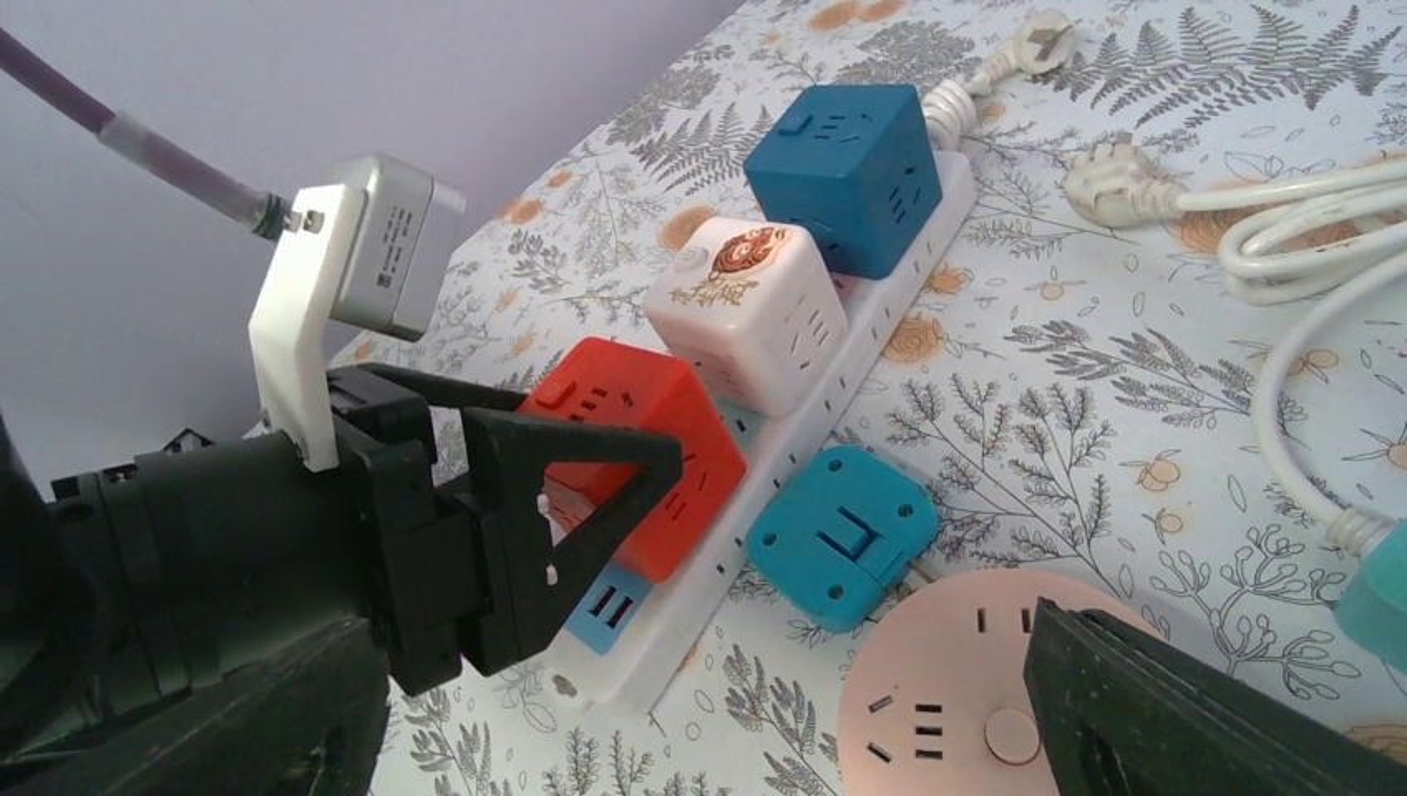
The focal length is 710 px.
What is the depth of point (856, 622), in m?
0.256
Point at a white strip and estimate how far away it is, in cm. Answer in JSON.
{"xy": [888, 315], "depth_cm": 32.5}
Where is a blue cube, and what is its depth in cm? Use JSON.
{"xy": [855, 174], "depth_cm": 28.0}
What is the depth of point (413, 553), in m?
0.168
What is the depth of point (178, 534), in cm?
15.8
